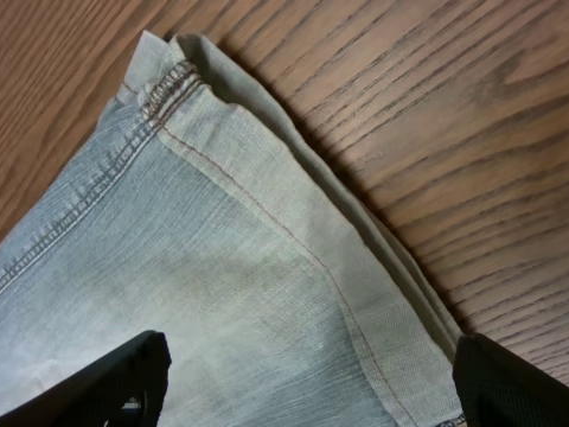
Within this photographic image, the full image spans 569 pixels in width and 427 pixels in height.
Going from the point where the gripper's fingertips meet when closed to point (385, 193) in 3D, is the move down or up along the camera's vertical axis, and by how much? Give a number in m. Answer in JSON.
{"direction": "up", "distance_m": 0.043}

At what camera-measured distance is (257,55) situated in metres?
0.167

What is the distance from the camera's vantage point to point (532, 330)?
0.148m

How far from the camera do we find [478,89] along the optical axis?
5.34 inches

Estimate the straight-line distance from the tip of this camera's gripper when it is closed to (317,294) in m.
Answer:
0.090

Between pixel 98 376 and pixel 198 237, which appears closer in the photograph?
pixel 98 376

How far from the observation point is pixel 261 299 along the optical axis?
0.647 feet

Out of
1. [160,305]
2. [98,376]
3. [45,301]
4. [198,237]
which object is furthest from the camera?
[45,301]

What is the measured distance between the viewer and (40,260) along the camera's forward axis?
0.255 meters

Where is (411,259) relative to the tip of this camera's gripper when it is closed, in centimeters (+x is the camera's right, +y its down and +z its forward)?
(4.8, -1.5, 6.6)

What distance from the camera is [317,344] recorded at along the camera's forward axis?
0.191 metres

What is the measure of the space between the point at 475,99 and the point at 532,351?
4.11 inches

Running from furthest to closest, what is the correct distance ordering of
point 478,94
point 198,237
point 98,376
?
point 198,237, point 478,94, point 98,376

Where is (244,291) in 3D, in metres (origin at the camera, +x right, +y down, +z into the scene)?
(-0.020, 0.040, 0.200)

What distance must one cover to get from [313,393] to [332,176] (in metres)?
0.115

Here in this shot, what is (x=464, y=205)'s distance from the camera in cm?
14.7

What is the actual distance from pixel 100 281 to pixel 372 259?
0.170m

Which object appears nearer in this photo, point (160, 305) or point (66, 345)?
point (160, 305)

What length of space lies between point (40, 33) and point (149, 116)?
8.8cm

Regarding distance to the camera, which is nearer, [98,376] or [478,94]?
[98,376]

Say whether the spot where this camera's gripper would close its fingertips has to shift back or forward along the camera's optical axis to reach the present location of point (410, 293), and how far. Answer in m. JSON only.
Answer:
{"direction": "forward", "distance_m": 0.065}

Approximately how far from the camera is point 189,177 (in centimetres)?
19.0

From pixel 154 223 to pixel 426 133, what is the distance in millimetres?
144

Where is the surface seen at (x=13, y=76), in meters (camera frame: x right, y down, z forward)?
(-0.154, -0.078, 0.228)

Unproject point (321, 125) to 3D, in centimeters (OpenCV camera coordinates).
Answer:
(1.6, -3.8, 16.3)

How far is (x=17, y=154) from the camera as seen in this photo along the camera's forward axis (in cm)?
24.4

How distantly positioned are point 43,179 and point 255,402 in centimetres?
18.2
